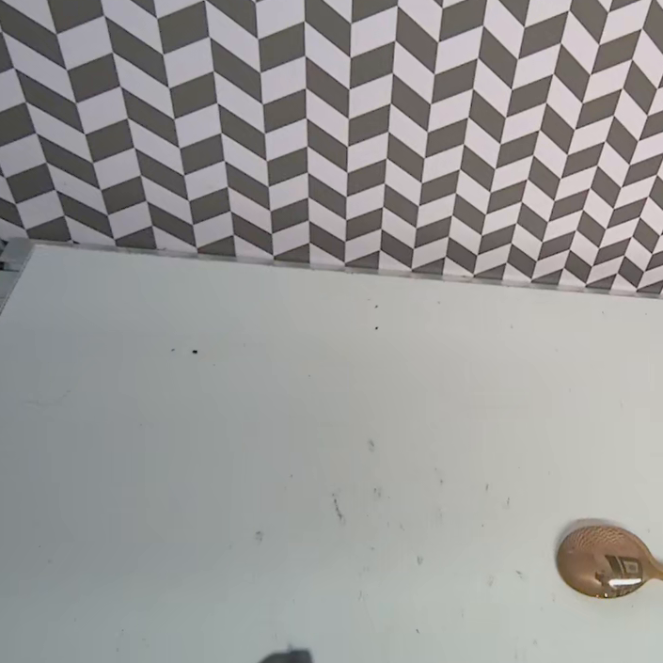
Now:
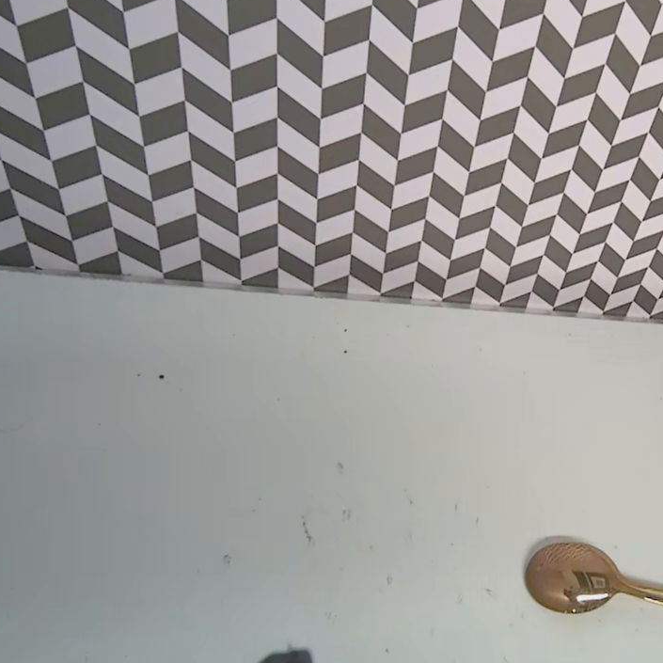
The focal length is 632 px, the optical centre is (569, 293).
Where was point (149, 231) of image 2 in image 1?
[182, 205]
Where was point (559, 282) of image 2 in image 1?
[592, 258]
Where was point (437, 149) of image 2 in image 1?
[468, 121]
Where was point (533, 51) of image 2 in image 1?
[567, 16]
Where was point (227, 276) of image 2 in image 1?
[259, 250]
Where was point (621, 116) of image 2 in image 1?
[658, 84]
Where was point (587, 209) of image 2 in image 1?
[621, 182]
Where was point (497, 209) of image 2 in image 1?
[528, 182]
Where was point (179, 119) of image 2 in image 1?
[208, 91]
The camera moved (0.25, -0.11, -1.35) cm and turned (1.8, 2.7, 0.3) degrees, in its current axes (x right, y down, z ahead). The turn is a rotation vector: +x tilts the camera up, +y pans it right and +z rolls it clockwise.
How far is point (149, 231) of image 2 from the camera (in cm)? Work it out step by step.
In image 1: (182, 205)
Lens distortion: small
Without the rotation = (182, 205) rotated by (-1.8, -2.7, -0.3) degrees = (141, 225)
Shift in x = 141 - 149 = -8 px, too small to triangulate
Depth ≈ 44.3 cm
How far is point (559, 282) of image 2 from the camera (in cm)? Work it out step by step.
In image 1: (592, 258)
Lens distortion: small
Without the rotation = (592, 258) rotated by (-1.8, -2.7, -0.3) degrees = (562, 278)
Shift in y = 278 - 282 = -4 px, too small to triangulate
Depth ≈ 55.8 cm
